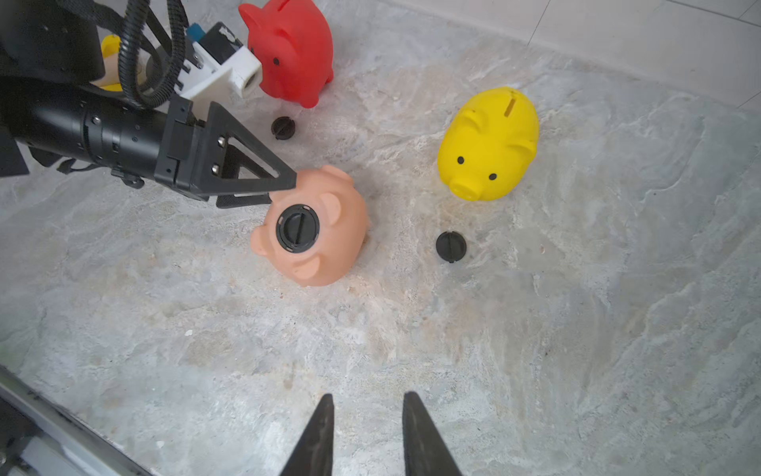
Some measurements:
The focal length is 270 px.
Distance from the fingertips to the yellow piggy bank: 25.9 centimeters.
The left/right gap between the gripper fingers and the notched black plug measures 6.9 centimeters left.
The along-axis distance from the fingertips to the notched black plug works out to 17.3 centimeters.
